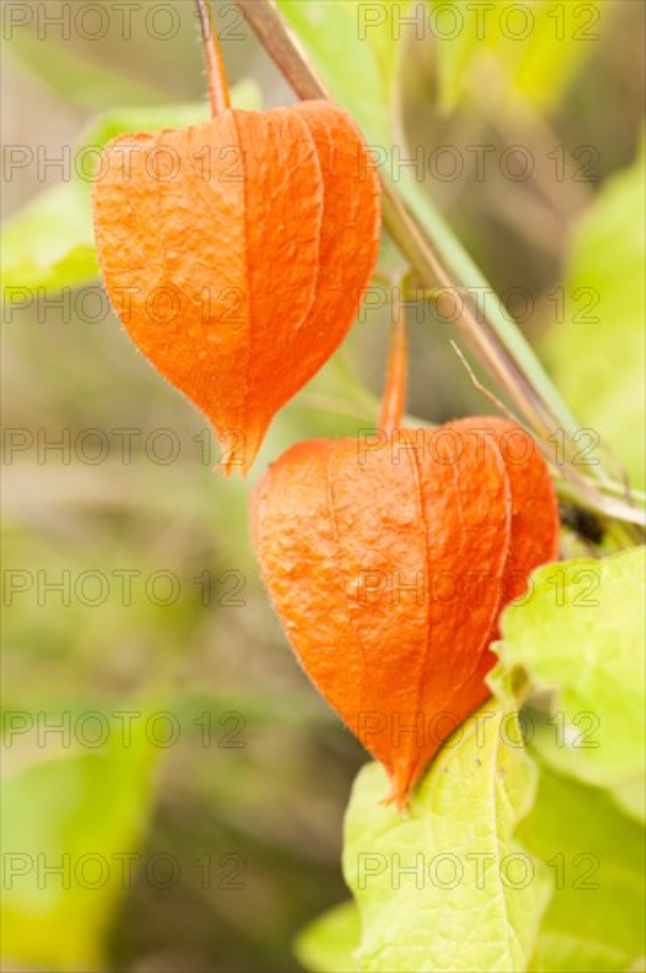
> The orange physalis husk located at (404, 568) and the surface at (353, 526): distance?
Somewhere around 0.009 meters.
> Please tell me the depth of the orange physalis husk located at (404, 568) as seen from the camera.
I'd estimate 0.281 meters.
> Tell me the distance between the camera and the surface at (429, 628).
0.283 meters, roughly.
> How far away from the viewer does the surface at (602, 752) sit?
0.262 meters or so.
